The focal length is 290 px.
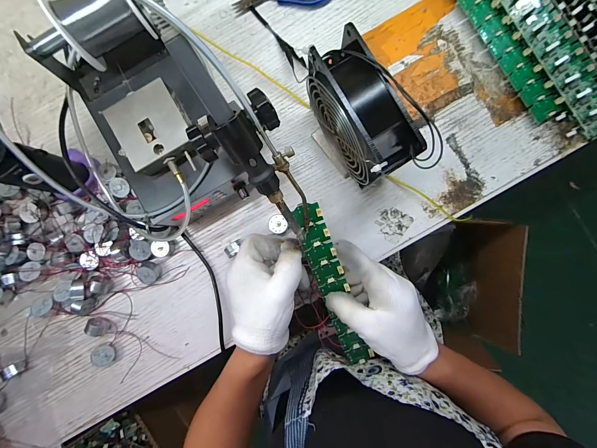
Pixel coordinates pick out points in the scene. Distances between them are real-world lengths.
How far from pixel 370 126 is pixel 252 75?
187mm

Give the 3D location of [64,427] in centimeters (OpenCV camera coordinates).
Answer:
(-28.3, 24.5, 34.5)

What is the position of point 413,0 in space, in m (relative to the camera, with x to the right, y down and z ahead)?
(0.139, -0.270, 0.346)

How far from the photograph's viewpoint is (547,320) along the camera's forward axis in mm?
1091

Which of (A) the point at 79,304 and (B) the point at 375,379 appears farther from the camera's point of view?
(A) the point at 79,304

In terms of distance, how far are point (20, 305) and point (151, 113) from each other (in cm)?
30.3

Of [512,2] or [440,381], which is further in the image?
[512,2]

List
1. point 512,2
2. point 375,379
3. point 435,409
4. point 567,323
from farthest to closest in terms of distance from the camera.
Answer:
point 567,323, point 512,2, point 375,379, point 435,409

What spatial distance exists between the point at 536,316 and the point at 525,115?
3.709 ft

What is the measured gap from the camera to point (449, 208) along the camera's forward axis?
342 millimetres

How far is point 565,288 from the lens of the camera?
104.3 cm

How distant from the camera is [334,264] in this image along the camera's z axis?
0.964 ft

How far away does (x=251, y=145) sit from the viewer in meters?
0.21

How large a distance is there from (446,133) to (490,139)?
0.171 ft

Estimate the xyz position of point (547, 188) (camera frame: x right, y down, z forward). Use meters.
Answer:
(0.907, -0.128, 1.039)

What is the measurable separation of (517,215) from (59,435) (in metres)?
1.43

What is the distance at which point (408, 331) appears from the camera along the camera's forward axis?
0.27 m

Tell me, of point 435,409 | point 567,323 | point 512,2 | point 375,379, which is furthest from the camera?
point 567,323

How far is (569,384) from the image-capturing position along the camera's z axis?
3.529 feet

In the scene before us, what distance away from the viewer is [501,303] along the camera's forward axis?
2.623 ft

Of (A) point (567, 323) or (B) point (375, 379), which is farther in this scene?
(A) point (567, 323)

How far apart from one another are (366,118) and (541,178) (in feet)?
3.78

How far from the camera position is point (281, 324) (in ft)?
0.88
